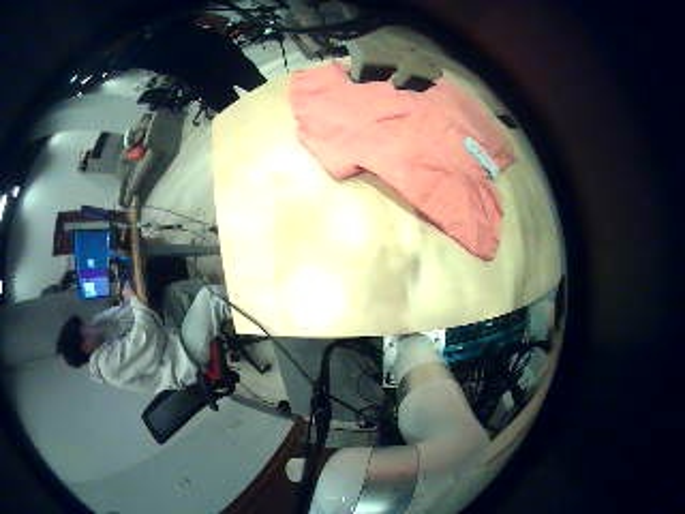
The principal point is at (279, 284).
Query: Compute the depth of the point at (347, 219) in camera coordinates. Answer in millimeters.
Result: 258
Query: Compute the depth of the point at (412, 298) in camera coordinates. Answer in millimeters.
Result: 222
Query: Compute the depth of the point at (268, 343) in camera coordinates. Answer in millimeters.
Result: 1433
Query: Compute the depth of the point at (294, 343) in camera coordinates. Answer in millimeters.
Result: 533
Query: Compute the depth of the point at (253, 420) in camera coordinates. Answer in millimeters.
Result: 1338
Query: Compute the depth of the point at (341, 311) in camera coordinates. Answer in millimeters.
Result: 287
